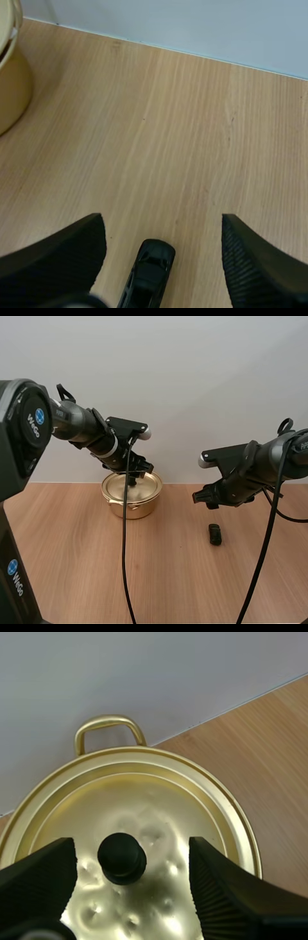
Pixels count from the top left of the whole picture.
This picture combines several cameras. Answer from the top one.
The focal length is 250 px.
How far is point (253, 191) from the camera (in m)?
0.23
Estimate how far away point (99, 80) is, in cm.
25.8
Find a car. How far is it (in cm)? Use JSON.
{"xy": [147, 272], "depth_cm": 17.3}
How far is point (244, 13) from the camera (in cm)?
22.6
